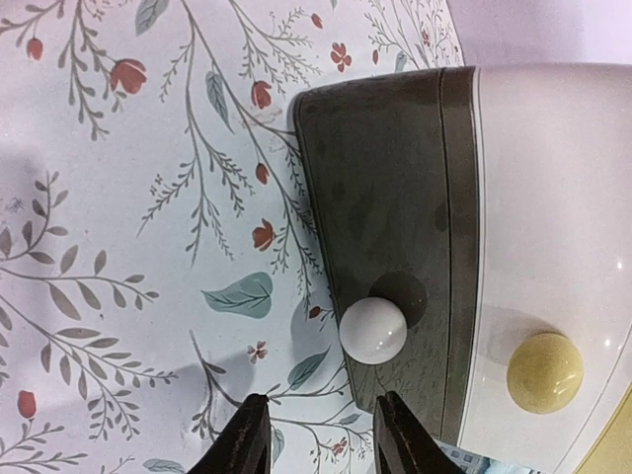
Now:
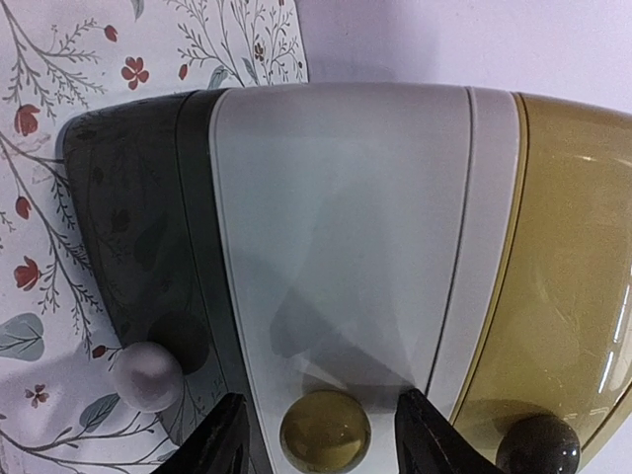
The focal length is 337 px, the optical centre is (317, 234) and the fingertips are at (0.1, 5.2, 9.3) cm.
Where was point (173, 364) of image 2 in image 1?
[401, 318]
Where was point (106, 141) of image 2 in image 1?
[354, 112]
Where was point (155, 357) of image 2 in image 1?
[387, 311]
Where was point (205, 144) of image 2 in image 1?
[470, 113]
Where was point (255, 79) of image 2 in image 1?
[426, 63]
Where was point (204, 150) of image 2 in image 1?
[469, 119]
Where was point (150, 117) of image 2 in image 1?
[399, 90]
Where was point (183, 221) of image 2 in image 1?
[443, 184]
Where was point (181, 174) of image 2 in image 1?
[444, 138]
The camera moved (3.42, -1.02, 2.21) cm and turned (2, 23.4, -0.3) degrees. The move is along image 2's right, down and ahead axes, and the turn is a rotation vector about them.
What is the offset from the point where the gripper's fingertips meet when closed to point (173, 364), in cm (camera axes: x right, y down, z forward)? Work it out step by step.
Match in image 1: (401, 318)
Lens distortion: too large to triangulate
Depth by eye ≈ 11.4 cm
Right of the camera ≈ -5.5 cm
Down from the camera ≈ 5.0 cm
Offset = (right, down, depth) − fingertips = (-5.5, 5.0, 11.4) − (0.1, 5.2, 9.3) = (-5.6, -0.2, 2.1) cm
Would closing now pinch that exact spot? no
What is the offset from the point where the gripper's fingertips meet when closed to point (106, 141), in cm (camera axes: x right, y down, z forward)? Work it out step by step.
Match in image 1: (354, 112)
Lens distortion: too large to triangulate
Depth by eye ≈ 8.9 cm
Right of the camera ≈ -6.7 cm
Down from the camera ≈ -2.9 cm
Offset = (right, down, depth) − fingertips = (-6.7, -2.9, 8.9) − (0.1, 5.2, 9.3) = (-6.8, -8.1, -0.4) cm
Would closing now pinch that exact spot? no
